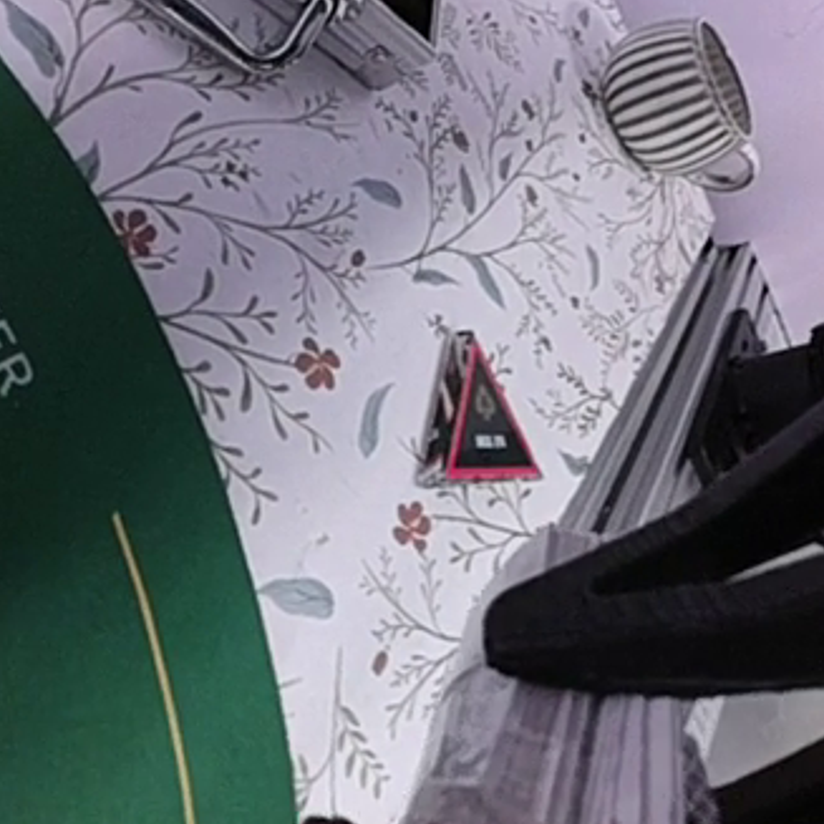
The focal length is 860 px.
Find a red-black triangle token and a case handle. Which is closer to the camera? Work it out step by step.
Red-black triangle token: pixel (477, 442), depth: about 31.1 cm
Case handle: pixel (326, 1), depth: about 26.6 cm
Compare the depths: 26.6 < 31.1
Closer to the camera: case handle
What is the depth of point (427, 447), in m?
0.30
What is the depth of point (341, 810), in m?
0.23
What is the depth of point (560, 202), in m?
0.44
